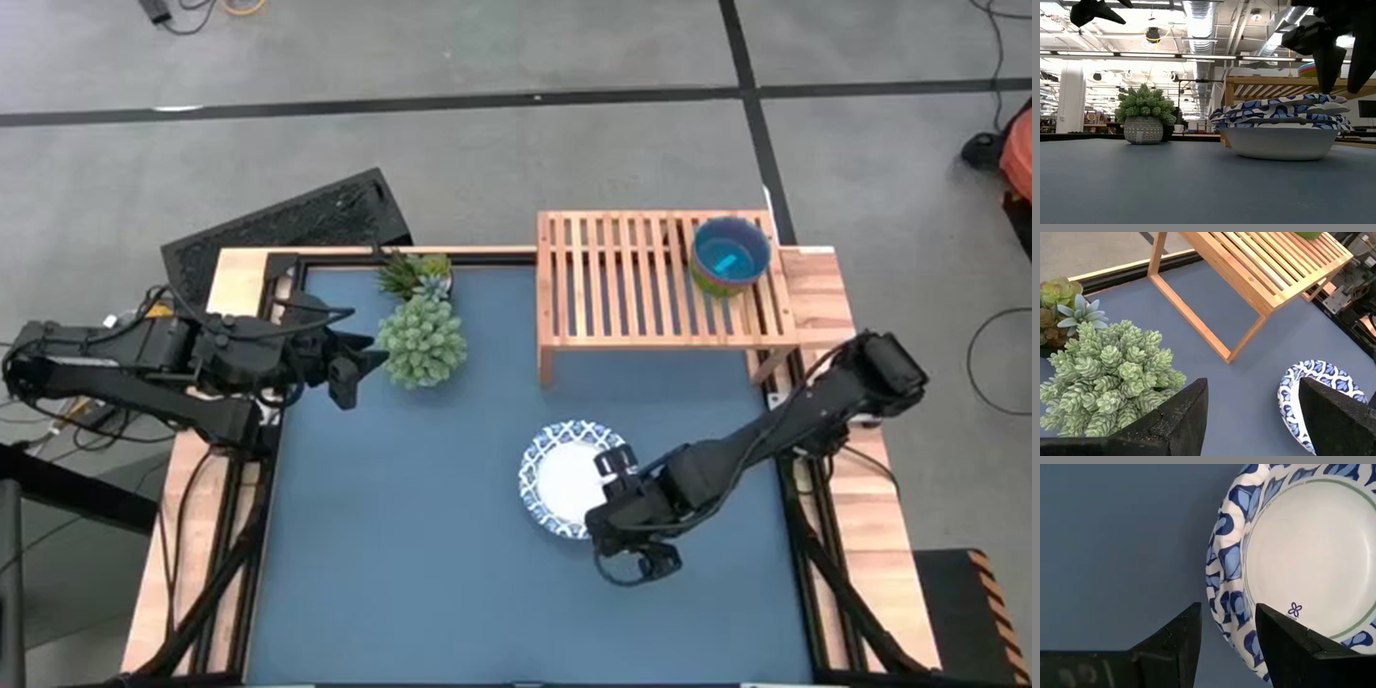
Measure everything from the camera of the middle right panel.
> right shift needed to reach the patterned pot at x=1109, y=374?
no
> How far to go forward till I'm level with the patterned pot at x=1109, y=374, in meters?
I'd say 0.133 m.
